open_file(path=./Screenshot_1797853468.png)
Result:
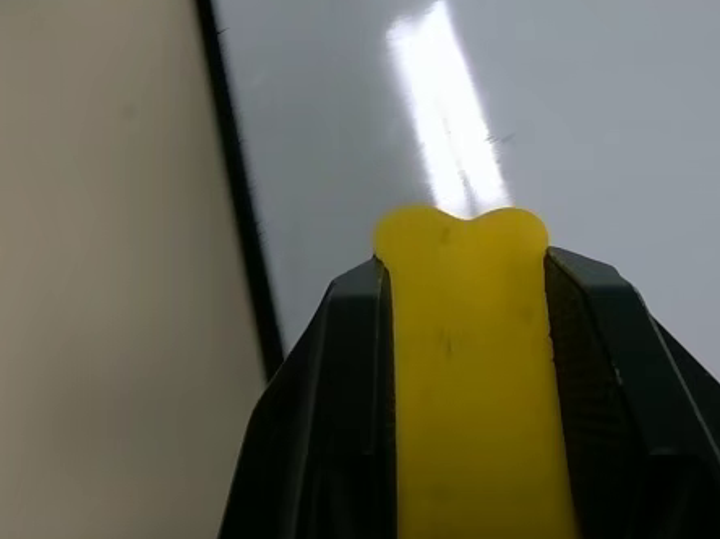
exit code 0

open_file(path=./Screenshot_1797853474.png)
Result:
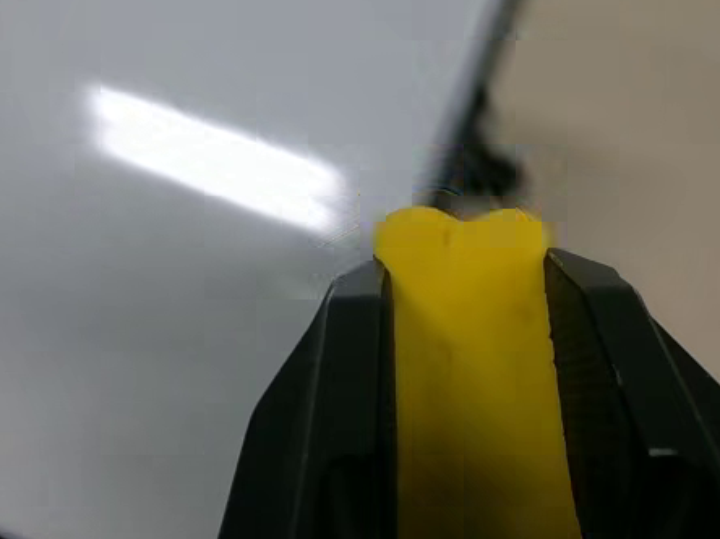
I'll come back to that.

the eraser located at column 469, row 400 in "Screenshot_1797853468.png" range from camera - 0.09 meters
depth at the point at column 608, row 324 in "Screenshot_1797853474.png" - 0.07 meters
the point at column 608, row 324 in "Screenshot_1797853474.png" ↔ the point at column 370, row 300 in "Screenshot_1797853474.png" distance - 0.03 meters
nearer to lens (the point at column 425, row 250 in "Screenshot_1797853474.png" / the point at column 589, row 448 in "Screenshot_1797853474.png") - the point at column 589, row 448 in "Screenshot_1797853474.png"
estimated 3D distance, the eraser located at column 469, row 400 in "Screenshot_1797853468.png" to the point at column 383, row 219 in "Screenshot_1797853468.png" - 0.03 meters
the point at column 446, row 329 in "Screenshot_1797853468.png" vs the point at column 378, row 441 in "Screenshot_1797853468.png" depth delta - 0.03 meters
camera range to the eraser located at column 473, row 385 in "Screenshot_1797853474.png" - 0.09 meters
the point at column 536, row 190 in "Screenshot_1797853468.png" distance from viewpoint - 0.12 meters
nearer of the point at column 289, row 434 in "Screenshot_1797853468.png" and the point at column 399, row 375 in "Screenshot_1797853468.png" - the point at column 289, row 434 in "Screenshot_1797853468.png"
